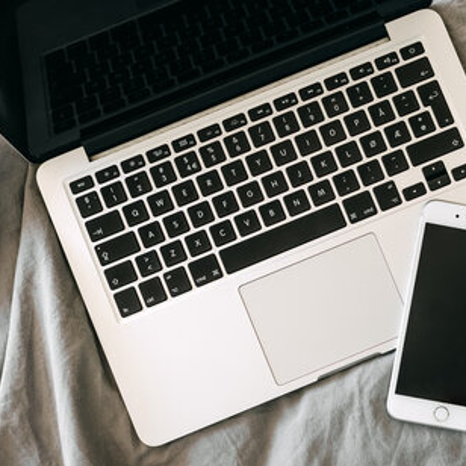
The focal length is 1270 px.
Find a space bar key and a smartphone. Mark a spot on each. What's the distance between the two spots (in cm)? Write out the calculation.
Space bar key: pixel (282, 238), depth ≈ 89.8 cm
Smartphone: pixel (457, 316), depth ≈ 91.2 cm
Offset in the image plane ≈ 13.7 cm
Depth offset = 91.2 − 89.8 = 1.4 cm
Distance = √(offset in the image plane² + depth offset²) = √(13.7² + 1.4²) = 13.8 cm
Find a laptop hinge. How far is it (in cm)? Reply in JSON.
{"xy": [232, 85], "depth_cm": 90.6}
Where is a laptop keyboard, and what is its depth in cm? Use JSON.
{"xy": [270, 179], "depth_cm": 90.1}
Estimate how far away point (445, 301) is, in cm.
91.1
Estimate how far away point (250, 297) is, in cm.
89.8
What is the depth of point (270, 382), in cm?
89.7
